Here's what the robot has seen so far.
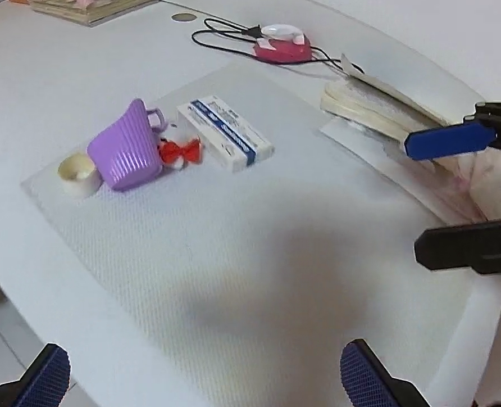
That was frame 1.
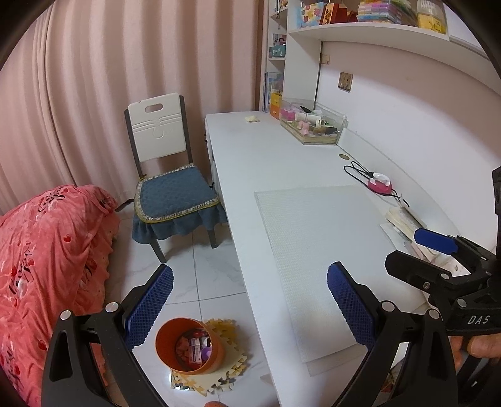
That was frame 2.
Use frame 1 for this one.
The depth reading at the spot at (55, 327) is 9.4 inches.
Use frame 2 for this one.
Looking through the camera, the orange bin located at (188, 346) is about 27.6 inches away.
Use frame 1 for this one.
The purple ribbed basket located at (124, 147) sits 11.5 inches from the camera.
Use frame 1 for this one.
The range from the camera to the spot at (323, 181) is 15.0 inches.
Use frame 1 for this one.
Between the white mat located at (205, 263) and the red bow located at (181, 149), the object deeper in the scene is the red bow.
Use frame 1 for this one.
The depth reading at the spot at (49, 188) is 12.7 inches.
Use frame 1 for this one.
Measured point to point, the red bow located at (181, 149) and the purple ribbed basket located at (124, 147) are 2.6 inches apart.
